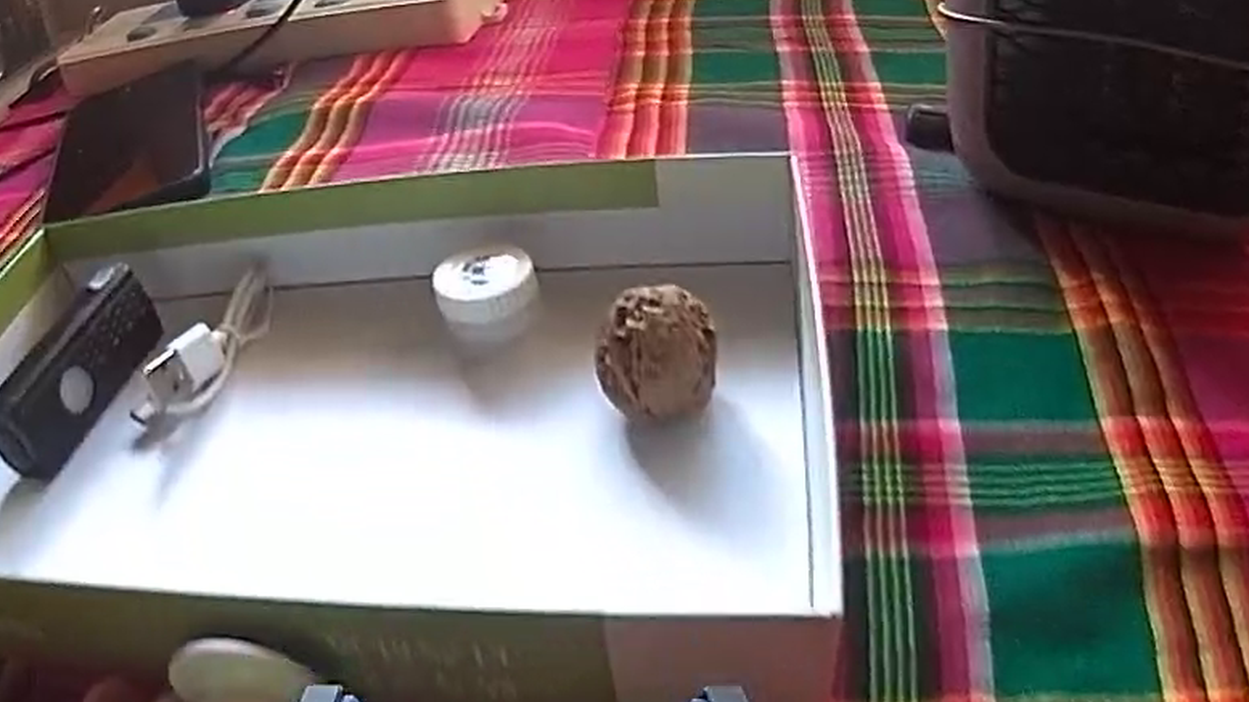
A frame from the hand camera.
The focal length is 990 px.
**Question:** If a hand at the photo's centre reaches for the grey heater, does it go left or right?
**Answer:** Right.

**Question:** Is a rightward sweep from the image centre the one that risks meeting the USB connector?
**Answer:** No.

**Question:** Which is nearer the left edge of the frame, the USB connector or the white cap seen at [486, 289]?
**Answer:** The USB connector.

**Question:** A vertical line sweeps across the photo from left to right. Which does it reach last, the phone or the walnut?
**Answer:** The walnut.

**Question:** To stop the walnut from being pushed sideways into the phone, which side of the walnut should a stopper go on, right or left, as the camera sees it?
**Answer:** Left.

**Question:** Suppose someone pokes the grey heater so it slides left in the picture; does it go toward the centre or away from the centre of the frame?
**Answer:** Toward the centre.

